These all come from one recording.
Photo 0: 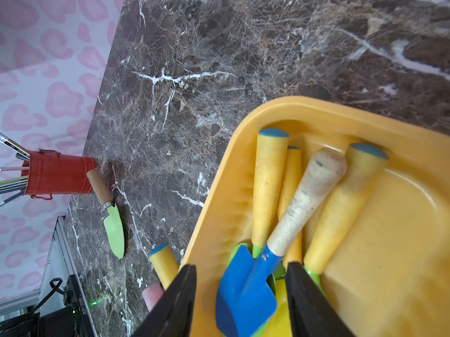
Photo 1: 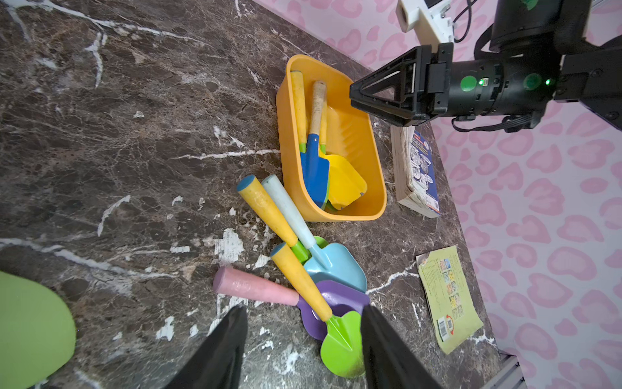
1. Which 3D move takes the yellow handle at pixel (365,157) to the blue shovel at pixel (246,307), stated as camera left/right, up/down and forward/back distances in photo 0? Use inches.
3 inches left, 5 inches down, 2 inches forward
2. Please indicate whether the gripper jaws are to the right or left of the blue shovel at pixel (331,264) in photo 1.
left
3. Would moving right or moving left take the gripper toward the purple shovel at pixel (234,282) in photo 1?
left
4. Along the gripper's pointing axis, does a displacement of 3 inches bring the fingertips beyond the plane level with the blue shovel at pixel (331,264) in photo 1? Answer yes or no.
no
